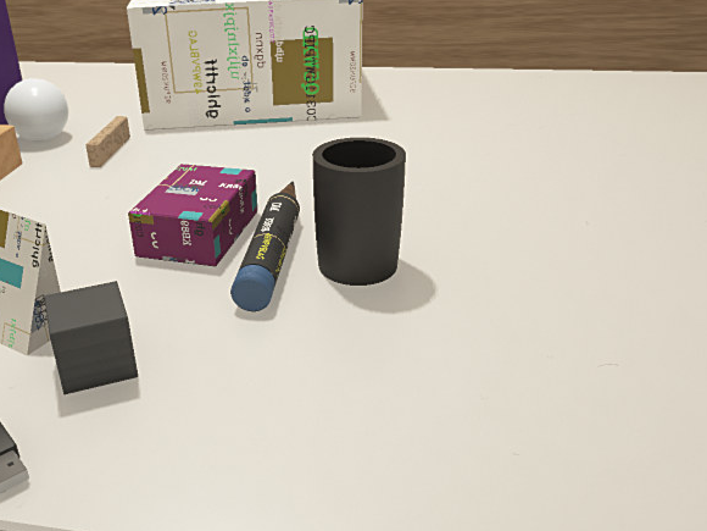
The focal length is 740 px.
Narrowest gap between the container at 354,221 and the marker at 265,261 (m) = 0.014
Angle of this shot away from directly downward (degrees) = 60
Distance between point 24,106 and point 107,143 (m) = 0.064
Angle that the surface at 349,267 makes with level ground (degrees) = 86
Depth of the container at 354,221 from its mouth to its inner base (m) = 0.054
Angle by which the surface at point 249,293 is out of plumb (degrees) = 0
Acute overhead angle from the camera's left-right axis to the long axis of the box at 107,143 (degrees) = 85
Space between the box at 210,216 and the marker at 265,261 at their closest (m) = 0.009
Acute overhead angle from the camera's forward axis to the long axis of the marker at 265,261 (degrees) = 5
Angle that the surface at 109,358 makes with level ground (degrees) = 90
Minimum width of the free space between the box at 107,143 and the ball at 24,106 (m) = 0.034
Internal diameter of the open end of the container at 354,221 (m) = 0.033
